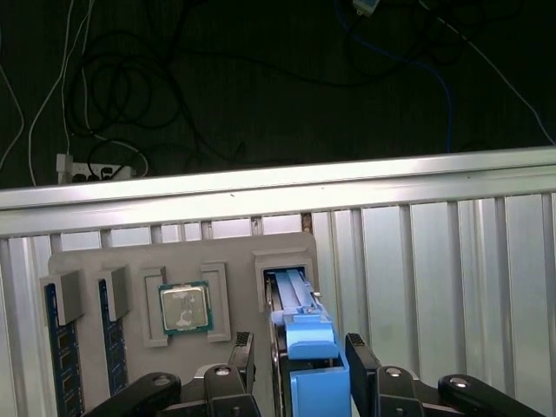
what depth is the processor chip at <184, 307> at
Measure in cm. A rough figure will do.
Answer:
Maybe 25 cm.
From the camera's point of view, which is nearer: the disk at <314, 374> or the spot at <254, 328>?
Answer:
The disk at <314, 374> is the nearer one.
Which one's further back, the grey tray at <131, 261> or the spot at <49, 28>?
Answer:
The spot at <49, 28> is further.
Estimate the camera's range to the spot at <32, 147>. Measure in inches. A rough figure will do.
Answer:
43 in, roughly.
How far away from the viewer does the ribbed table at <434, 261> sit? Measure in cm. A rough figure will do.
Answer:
Approximately 28 cm.
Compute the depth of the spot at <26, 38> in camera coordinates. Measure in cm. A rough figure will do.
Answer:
Looks like 108 cm.
